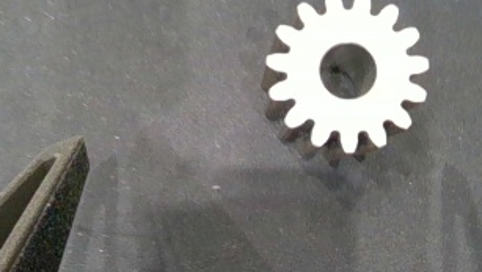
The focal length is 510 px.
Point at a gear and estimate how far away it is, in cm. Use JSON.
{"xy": [343, 71], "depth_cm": 15.1}
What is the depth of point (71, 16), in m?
0.153
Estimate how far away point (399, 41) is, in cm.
13.2
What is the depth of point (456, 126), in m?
0.156
